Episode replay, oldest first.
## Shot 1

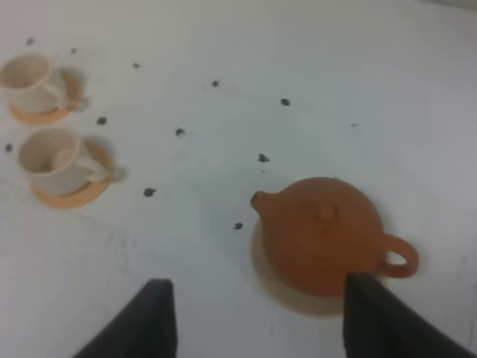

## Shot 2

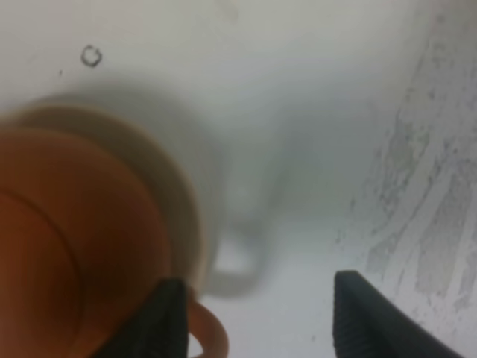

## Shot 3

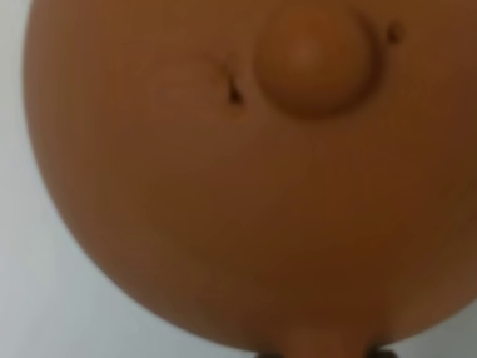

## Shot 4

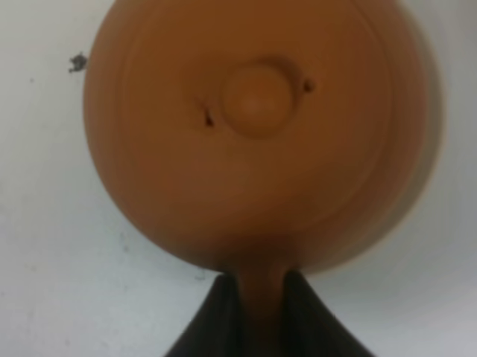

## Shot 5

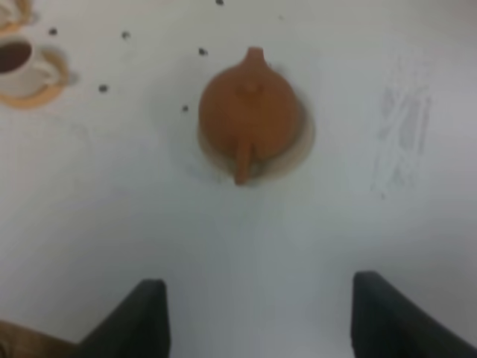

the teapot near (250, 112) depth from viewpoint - 36.2 cm
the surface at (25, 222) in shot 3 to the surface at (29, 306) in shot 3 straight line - 2.5 cm
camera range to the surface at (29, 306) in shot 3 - 23.1 cm
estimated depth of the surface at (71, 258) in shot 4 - 16.5 cm
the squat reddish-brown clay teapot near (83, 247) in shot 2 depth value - 12.3 cm
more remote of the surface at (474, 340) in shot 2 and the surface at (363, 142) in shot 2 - The surface at (363, 142) in shot 2
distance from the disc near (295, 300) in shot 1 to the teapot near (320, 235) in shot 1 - 7.0 cm
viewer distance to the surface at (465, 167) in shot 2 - 17.0 cm
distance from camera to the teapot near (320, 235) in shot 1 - 29.6 cm
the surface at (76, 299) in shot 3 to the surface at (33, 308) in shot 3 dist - 1.2 cm
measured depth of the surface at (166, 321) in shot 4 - 16.1 cm
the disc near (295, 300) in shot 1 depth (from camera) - 34.1 cm
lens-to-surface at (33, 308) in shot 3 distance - 23.1 cm
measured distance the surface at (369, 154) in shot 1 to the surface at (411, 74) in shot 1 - 11.4 cm
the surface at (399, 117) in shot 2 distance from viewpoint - 17.0 cm
